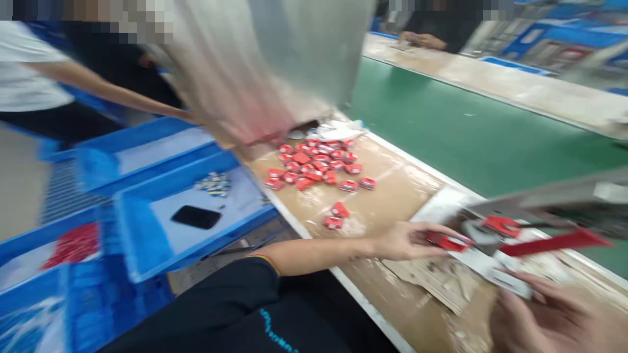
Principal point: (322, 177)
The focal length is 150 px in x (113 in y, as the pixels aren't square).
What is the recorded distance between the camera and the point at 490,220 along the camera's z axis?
0.275m

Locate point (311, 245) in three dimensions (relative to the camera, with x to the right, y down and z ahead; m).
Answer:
(-0.021, 0.167, 0.283)

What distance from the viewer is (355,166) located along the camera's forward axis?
1.371ft

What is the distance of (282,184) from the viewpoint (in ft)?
1.357

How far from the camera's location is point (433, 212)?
0.357 m

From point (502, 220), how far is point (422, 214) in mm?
122

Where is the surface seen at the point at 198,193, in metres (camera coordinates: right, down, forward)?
(-0.525, 0.090, 0.651)

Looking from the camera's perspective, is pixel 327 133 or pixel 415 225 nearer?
pixel 415 225

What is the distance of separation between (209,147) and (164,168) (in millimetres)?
199

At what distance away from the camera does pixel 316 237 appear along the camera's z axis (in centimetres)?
34.9

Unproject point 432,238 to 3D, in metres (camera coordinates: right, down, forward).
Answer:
(0.180, 0.132, 0.251)

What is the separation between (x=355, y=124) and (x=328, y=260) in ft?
1.677

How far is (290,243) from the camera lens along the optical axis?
0.289m

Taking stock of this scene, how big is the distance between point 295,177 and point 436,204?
356 millimetres

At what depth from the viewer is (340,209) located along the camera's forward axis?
1.146ft

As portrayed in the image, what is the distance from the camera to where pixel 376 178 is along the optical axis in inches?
16.97

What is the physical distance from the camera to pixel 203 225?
1.892ft

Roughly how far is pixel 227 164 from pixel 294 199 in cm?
47.2

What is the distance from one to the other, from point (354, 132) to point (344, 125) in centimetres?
5.0
